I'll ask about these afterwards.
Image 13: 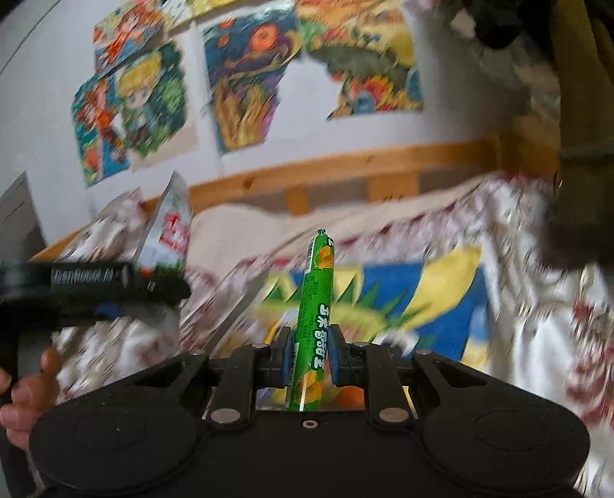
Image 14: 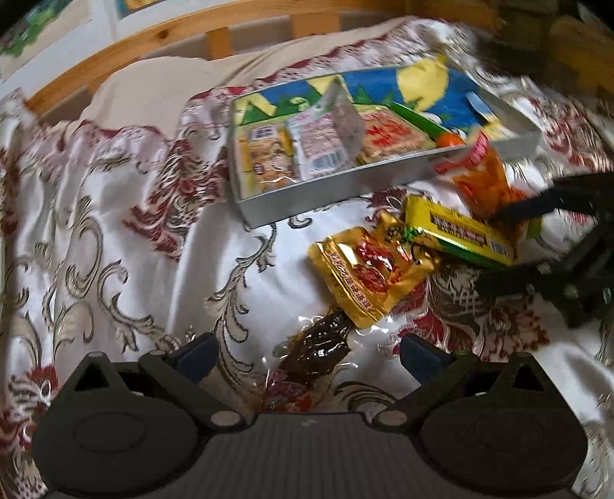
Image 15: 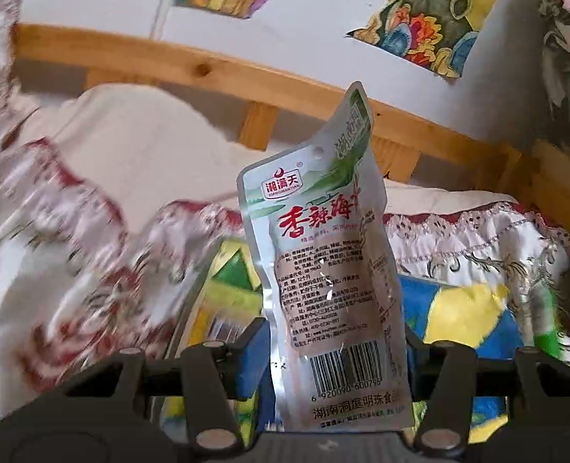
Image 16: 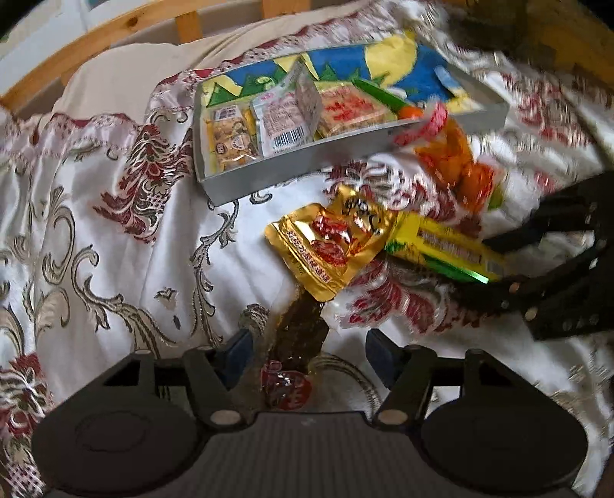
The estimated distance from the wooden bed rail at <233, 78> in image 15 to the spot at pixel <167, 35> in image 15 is 0.144 m.
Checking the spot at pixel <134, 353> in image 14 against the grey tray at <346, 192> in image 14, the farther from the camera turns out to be the grey tray at <346, 192> in image 14.
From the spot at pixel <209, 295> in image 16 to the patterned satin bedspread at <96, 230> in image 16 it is 0.127 m.
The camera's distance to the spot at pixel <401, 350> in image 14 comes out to 0.133 m.
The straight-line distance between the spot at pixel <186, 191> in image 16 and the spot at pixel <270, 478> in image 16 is 0.238 m.
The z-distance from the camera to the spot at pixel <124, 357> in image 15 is 0.090 m.
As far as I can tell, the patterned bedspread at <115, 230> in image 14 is 0.207 m from the camera.
